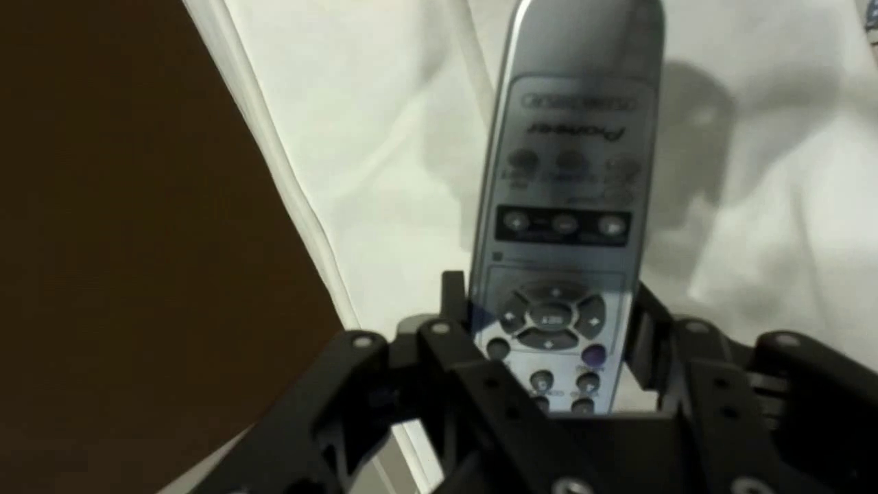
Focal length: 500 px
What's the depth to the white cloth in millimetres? 206 mm
